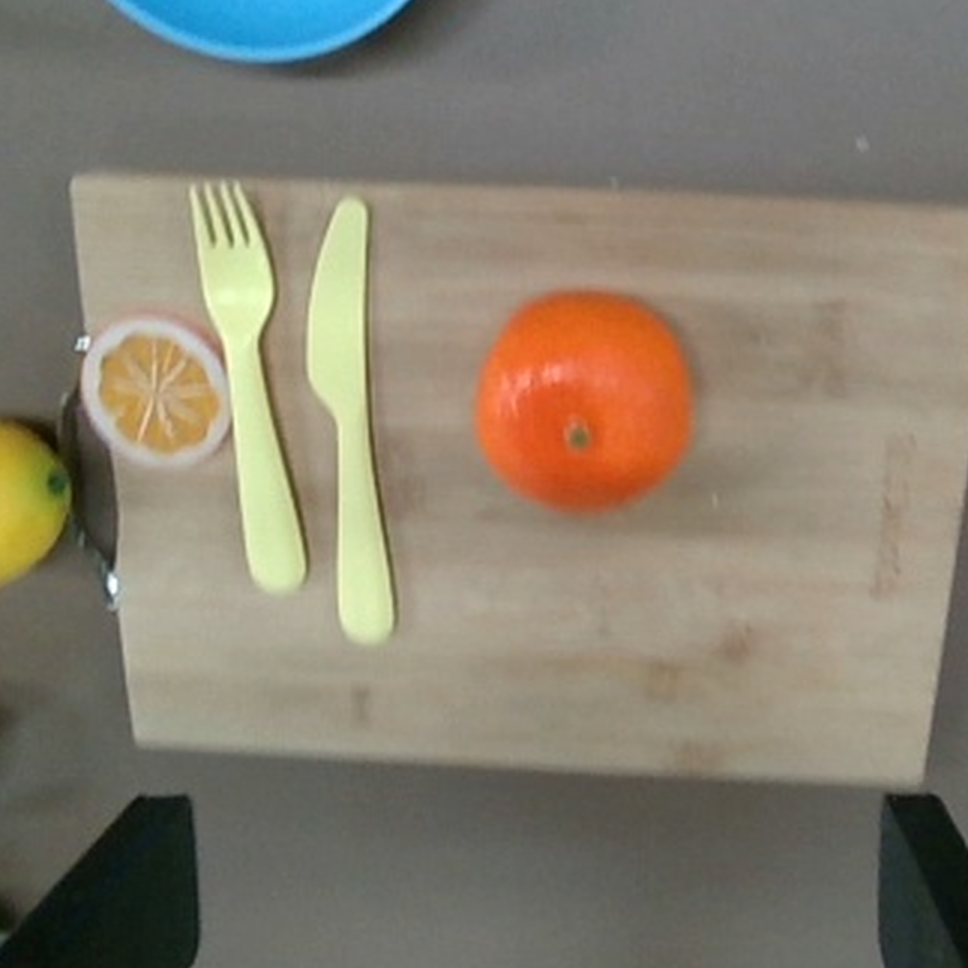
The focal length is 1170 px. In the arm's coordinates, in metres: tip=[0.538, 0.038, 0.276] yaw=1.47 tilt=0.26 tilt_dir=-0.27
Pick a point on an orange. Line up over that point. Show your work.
Orange: pixel (582, 415)
Where the gripper would land: (613, 333)
Gap right in the picture ≈ -0.010 m
Gap up in the picture ≈ -0.022 m
Picture right, in the arm's axes = (cos(yaw), sin(yaw)) = (cos(1.47), sin(1.47)) = (0.101, 0.995)
Picture up, in the arm's axes = (-sin(yaw), cos(yaw)) = (-0.995, 0.101)
Move = gap right × picture right + gap up × picture up = -0.010 × (0.101, 0.995) + (-0.022) × (-0.995, 0.101) = (0.021, -0.012) m
Target = tip + move = (0.538, 0.038) + (0.021, -0.012) = (0.559, 0.026) m
Length of the move = √(0.021² + (-0.012)²) = 0.024 m
Already lined up (within 0.02 m)? 0.024 ≥ 0.02, so no
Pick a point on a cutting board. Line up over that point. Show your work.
Cutting board: pixel (741, 624)
Where the gripper would land: (613, 333)
Gap right in the picture ≈ 0.047 m
Gap up in the picture ≈ -0.132 m
Picture right, in the arm's axes = (cos(yaw), sin(yaw)) = (cos(1.47), sin(1.47)) = (0.101, 0.995)
Picture up, in the arm's axes = (-sin(yaw), cos(yaw)) = (-0.995, 0.101)
Move = gap right × picture right + gap up × picture up = 0.047 × (0.101, 0.995) + (-0.132) × (-0.995, 0.101) = (0.136, 0.033) m
Target = tip + move = (0.538, 0.038) + (0.136, 0.033) = (0.674, 0.071) m
Length of the move = √(0.136² + 0.033²) = 0.140 m
Already lined up (within 0.02 m)? 0.140 ≥ 0.02, so no
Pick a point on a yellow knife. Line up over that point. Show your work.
Yellow knife: pixel (337, 322)
Where the gripper would land: (613, 333)
Gap right in the picture ≈ -0.103 m
Gap up in the picture ≈ -0.007 m
Picture right, in the arm's axes = (cos(yaw), sin(yaw)) = (cos(1.47), sin(1.47)) = (0.101, 0.995)
Picture up, in the arm's axes = (-sin(yaw), cos(yaw)) = (-0.995, 0.101)
Move = gap right × picture right + gap up × picture up = -0.103 × (0.101, 0.995) + (-0.007) × (-0.995, 0.101) = (-0.003, -0.103) m
Target = tip + move = (0.538, 0.038) + (-0.003, -0.103) = (0.535, -0.065) m
Length of the move = √((-0.003)² + (-0.103)²) = 0.103 m
Already lined up (within 0.02 m)? 0.103 ≥ 0.02, so no
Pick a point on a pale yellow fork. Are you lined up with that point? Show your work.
Pale yellow fork: pixel (235, 265)
Where the gripper would land: (613, 333)
Gap right in the picture ≈ -0.136 m
Gap up in the picture ≈ 0.014 m
Picture right, in the arm's axes = (cos(yaw), sin(yaw)) = (cos(1.47), sin(1.47)) = (0.101, 0.995)
Picture up, in the arm's axes = (-sin(yaw), cos(yaw)) = (-0.995, 0.101)
Move = gap right × picture right + gap up × picture up = -0.136 × (0.101, 0.995) + 0.014 × (-0.995, 0.101) = (-0.028, -0.134) m
Target = tip + move = (0.538, 0.038) + (-0.028, -0.134) = (0.510, -0.096) m
Length of the move = √((-0.028)² + (-0.134)²) = 0.137 m
Lined up (within 0.02 m)? 0.137 ≥ 0.02, so no
